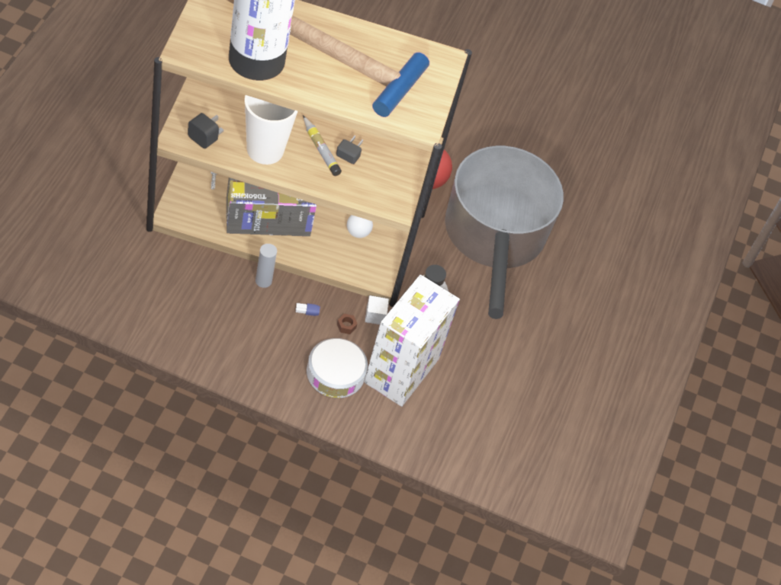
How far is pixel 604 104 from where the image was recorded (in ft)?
8.659

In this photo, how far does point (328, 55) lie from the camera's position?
2.082 m

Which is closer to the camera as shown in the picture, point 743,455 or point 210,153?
point 210,153

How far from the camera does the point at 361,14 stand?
267.0 cm

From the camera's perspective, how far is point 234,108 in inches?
88.54

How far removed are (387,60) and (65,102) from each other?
62.0cm

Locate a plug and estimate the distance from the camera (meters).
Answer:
(349, 151), 2.209 meters

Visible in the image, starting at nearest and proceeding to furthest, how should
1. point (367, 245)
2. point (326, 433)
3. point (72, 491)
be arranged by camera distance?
point (326, 433) < point (367, 245) < point (72, 491)

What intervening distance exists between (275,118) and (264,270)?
23.0 centimetres

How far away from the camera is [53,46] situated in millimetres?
2519

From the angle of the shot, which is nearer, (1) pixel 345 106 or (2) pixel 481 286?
(1) pixel 345 106

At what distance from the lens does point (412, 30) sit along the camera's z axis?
8.752 ft

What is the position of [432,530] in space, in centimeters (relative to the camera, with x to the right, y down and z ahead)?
(8.2, 46.1, 300.4)

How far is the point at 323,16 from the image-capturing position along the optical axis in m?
2.132

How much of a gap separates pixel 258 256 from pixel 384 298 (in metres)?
0.200

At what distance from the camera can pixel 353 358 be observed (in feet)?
7.313

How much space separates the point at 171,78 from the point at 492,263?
0.608 meters

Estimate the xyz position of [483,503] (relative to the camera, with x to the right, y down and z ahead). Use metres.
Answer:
(0.129, 0.296, 2.168)
